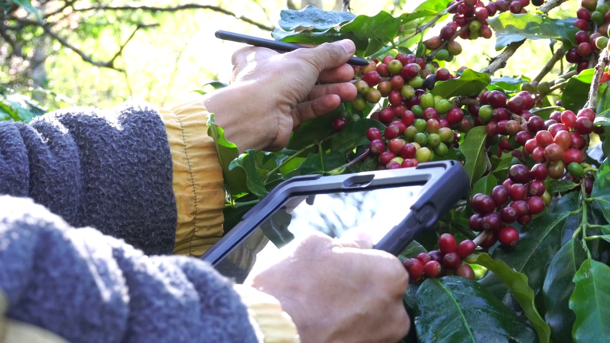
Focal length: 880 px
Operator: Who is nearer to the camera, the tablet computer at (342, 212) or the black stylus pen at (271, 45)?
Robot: The tablet computer
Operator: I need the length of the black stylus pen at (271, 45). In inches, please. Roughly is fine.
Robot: 6 inches
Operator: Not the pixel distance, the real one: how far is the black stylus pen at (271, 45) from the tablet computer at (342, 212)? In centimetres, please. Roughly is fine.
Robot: 24 centimetres
